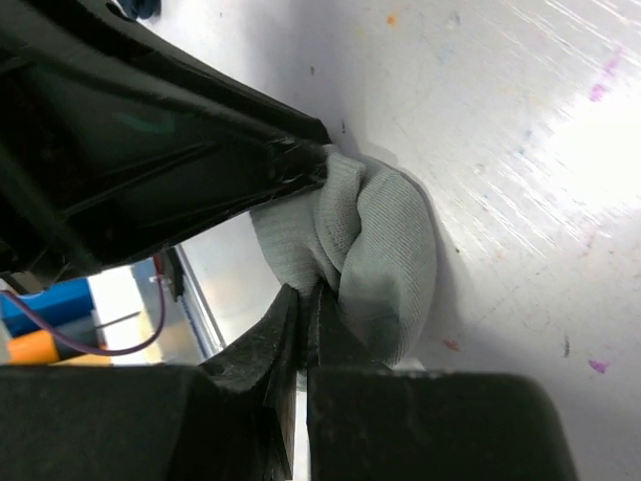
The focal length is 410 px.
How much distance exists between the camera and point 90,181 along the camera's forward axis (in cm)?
12.5

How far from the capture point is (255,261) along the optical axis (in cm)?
25.0

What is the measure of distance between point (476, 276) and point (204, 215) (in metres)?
0.09

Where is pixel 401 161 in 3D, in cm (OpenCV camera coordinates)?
(2.4, -2.3, 12.0)

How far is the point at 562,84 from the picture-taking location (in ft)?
0.25

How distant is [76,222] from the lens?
0.406ft

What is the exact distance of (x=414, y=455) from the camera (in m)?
0.03

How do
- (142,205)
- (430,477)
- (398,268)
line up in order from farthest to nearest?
(142,205) → (398,268) → (430,477)

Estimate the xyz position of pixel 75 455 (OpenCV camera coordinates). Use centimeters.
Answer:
(-1.8, 1.6, 3.0)

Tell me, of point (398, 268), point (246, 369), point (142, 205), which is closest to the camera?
point (246, 369)

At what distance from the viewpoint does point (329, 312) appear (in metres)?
0.11

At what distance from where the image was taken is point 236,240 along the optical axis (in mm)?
270

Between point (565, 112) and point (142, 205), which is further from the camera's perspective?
point (142, 205)

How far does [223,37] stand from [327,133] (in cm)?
10.2

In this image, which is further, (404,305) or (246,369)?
(404,305)

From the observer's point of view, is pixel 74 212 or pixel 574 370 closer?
pixel 574 370

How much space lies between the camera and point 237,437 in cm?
5.0

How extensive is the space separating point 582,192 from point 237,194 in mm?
94

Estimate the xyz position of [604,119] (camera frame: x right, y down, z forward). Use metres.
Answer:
(0.051, -0.022, 0.072)

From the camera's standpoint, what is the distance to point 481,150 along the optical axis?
0.10 metres

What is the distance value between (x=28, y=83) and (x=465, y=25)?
11.0 centimetres

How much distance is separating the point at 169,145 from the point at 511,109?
9.2cm
